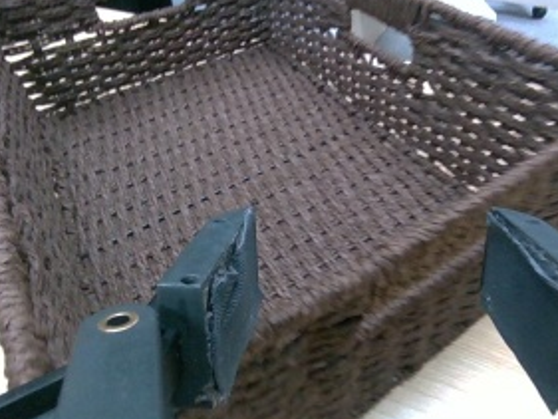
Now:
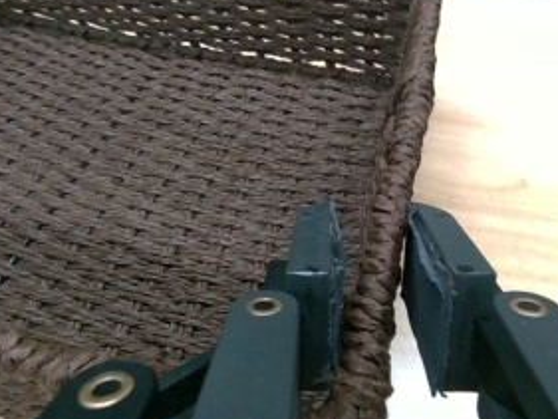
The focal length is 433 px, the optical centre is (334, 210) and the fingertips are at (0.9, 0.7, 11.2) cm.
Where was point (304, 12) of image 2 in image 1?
[475, 141]
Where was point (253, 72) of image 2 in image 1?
[413, 170]
